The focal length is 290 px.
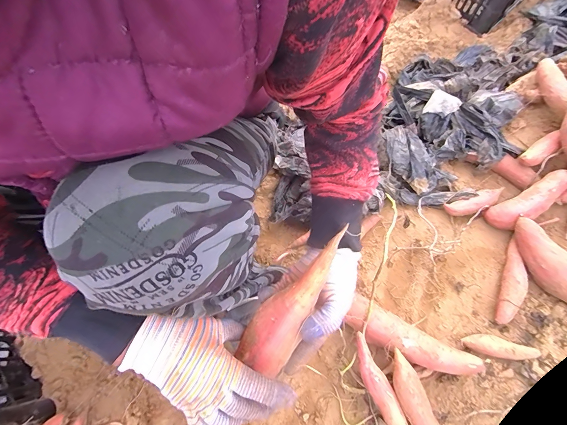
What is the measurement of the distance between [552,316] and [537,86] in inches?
21.84

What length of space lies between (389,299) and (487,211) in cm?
28.1

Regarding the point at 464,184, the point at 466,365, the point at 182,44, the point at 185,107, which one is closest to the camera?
the point at 182,44

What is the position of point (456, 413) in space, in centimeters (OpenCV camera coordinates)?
(27.2, 31.6, 46.2)

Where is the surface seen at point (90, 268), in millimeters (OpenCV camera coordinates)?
(-103, 30, 156)

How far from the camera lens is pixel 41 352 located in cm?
53.2

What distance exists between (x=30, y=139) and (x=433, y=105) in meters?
0.765

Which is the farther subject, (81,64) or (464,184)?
(464,184)

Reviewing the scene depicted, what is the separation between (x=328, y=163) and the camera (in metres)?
0.337

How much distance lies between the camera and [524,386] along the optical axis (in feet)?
1.513

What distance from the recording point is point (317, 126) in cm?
33.1

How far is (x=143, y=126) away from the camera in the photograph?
14.3 cm

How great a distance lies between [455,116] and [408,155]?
185 mm

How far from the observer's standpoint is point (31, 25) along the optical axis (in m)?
0.107

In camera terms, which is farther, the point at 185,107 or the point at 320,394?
the point at 320,394

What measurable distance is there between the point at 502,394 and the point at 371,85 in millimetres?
520

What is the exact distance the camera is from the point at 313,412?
477 mm

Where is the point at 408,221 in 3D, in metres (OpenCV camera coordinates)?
(0.254, 0.019, 0.600)

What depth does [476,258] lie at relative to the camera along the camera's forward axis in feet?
1.905

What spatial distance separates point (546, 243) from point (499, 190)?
0.142m

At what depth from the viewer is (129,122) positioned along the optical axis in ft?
0.455

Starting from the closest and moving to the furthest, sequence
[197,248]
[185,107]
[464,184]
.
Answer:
[185,107], [197,248], [464,184]
